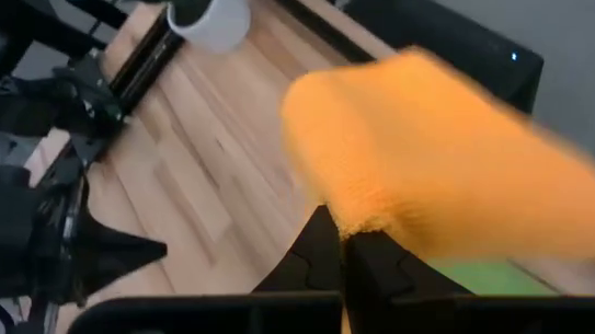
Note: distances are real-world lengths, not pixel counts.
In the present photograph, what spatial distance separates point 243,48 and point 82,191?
0.989 feet

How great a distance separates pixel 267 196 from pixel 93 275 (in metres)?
0.209

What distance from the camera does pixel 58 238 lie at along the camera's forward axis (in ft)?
0.947

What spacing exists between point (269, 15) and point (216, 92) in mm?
139

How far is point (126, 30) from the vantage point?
698 mm

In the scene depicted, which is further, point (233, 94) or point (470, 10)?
point (470, 10)

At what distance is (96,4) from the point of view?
1442 mm

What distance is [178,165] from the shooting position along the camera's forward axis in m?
0.551

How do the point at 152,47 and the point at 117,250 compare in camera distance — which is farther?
the point at 152,47

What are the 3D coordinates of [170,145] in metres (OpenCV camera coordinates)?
(-0.202, -0.035, 0.570)

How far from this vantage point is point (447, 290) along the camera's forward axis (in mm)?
60

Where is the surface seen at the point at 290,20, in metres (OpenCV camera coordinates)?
(-0.009, -0.209, 0.499)

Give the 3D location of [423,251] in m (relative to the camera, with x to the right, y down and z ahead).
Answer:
(0.039, 0.026, 0.108)

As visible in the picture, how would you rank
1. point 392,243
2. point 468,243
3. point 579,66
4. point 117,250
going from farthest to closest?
point 579,66 > point 117,250 > point 468,243 > point 392,243

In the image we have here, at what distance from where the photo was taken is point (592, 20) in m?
1.021

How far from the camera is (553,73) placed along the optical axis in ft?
3.427

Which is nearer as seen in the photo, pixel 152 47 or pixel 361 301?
pixel 361 301

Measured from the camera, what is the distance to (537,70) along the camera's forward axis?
653mm

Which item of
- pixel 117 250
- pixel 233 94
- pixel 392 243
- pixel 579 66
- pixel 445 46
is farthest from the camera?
pixel 579 66

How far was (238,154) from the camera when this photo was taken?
0.496 metres

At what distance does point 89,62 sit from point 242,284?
0.546 meters

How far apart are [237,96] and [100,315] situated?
50.3cm

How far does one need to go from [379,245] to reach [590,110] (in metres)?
1.236
